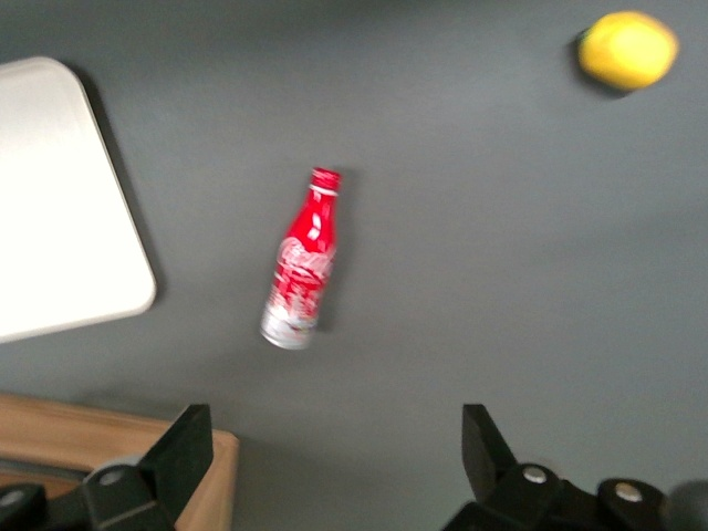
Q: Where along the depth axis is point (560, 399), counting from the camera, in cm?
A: 51 centimeters
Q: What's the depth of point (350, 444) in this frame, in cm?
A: 53 centimeters
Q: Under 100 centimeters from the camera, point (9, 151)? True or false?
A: true
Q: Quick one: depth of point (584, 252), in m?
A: 0.46 meters
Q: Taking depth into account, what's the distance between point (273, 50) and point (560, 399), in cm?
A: 50 centimeters
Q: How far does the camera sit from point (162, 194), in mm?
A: 447 millimeters
